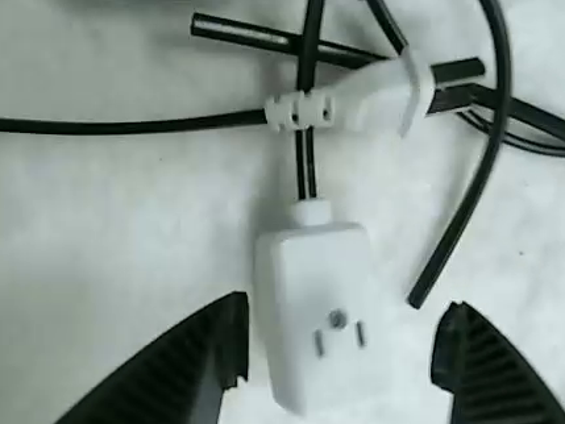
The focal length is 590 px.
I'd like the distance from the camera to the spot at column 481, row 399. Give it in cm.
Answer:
9.7
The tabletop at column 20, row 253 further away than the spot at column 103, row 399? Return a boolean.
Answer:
True
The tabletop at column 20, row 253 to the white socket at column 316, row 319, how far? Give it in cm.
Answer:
8.6
